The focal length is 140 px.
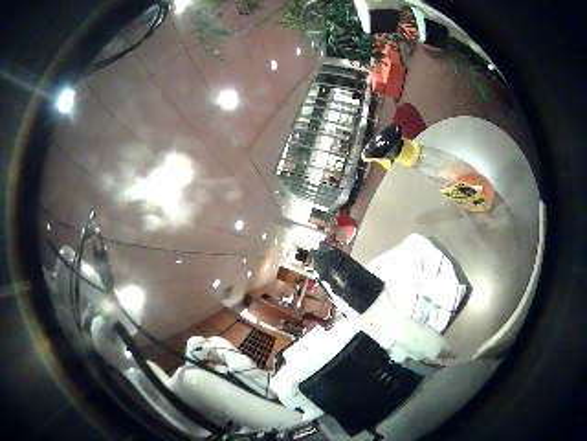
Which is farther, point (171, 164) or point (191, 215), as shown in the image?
point (191, 215)

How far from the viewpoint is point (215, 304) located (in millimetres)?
3274

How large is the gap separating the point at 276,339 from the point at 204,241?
3.343 metres

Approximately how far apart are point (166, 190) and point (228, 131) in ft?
4.702

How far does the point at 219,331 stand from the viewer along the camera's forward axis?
8.990 feet

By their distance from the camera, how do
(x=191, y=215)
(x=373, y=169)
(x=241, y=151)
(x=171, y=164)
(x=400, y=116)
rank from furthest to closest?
(x=373, y=169), (x=241, y=151), (x=191, y=215), (x=171, y=164), (x=400, y=116)

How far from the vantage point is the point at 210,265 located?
2783mm

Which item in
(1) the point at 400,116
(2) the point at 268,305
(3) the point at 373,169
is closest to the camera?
(1) the point at 400,116

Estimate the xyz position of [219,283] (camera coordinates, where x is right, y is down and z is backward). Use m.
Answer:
(-1.960, 1.768, -3.256)

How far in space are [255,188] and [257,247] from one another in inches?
85.53

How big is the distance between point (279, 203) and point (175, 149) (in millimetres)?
4078

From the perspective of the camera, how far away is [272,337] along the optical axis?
3.274 metres

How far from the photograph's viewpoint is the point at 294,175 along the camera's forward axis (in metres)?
5.129

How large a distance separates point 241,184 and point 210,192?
2.825ft

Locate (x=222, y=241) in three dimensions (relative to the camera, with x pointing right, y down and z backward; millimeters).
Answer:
(-1618, 563, -3018)

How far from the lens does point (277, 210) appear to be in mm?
5366

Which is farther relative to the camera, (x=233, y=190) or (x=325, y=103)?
(x=325, y=103)

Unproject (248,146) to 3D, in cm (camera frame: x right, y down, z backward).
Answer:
(-95.4, -152.0, -274.5)

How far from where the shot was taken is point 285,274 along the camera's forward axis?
6505 mm

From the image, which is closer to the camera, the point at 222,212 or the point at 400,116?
the point at 400,116

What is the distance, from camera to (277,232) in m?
6.058

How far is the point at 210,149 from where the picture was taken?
1927 millimetres

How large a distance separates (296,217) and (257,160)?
3.513m
